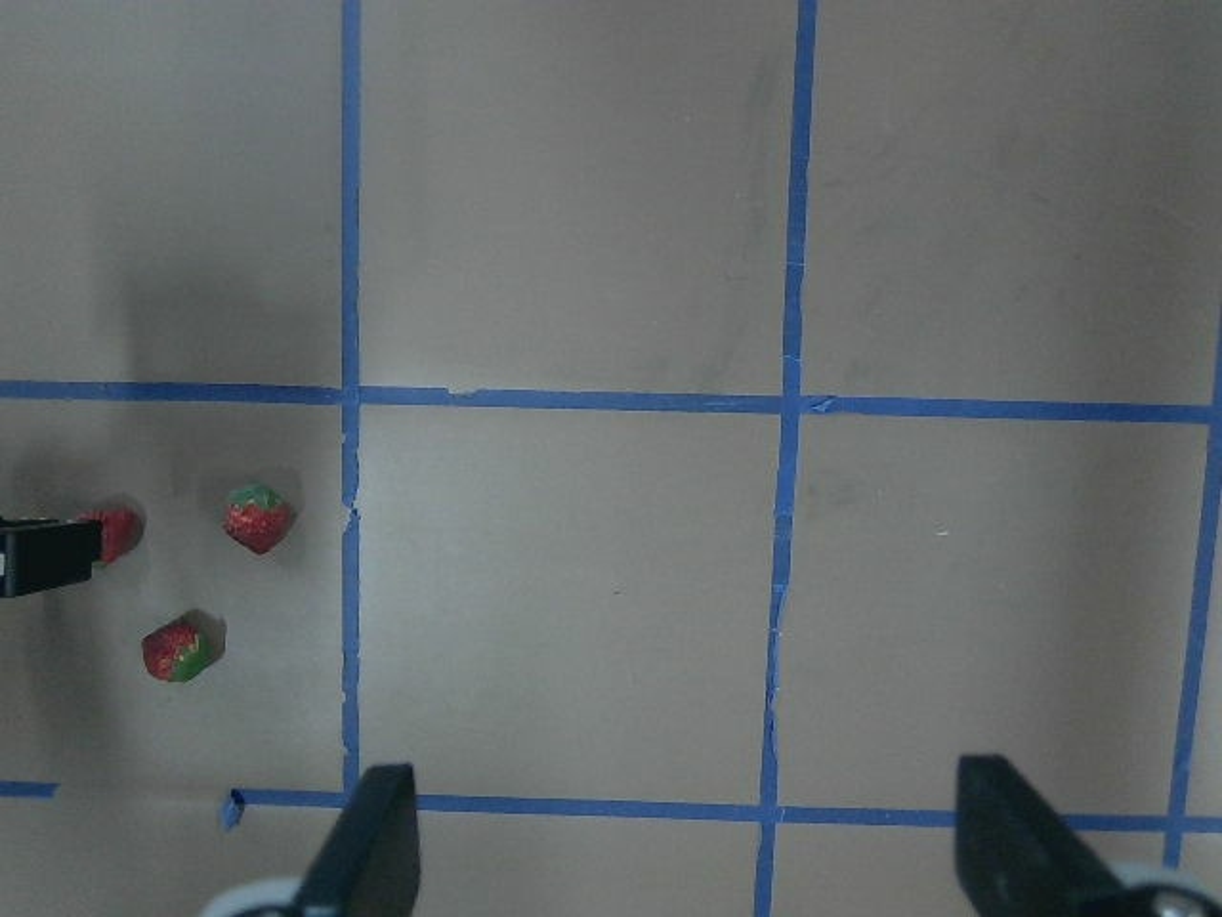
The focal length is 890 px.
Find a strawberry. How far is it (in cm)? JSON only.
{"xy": [260, 514], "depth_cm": 47.1}
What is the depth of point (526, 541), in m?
0.497
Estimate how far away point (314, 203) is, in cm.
47.7
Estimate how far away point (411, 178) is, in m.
0.475
